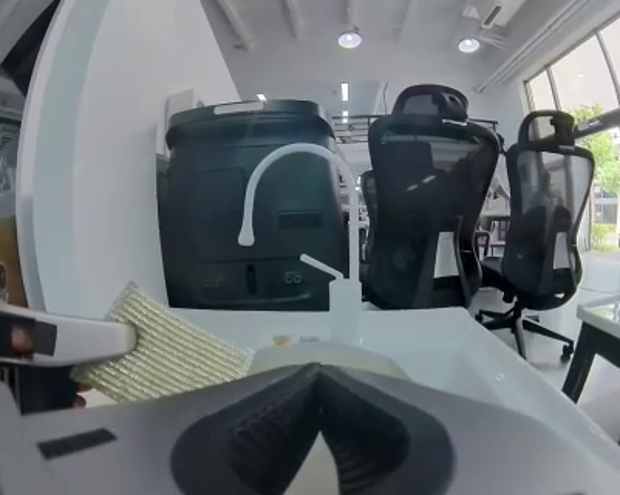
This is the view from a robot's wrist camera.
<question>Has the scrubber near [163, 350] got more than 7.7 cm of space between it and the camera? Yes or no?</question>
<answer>yes</answer>
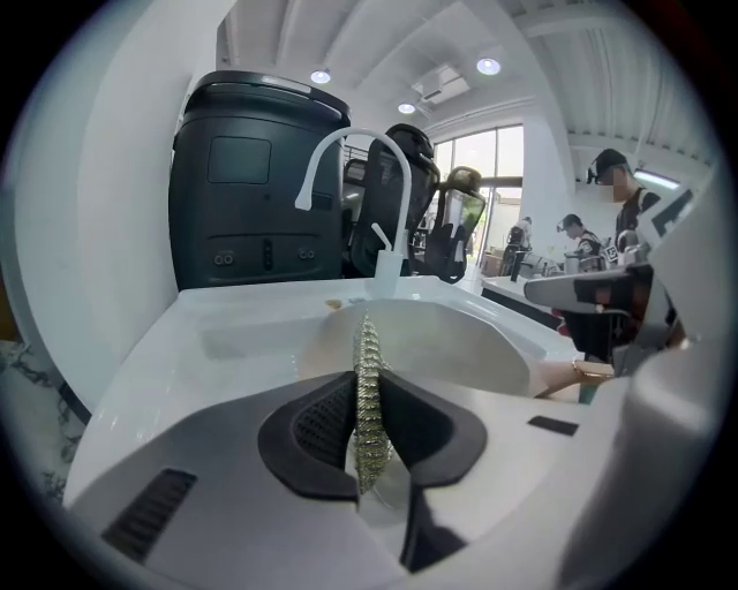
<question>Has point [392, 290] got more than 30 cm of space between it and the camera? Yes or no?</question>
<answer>yes</answer>
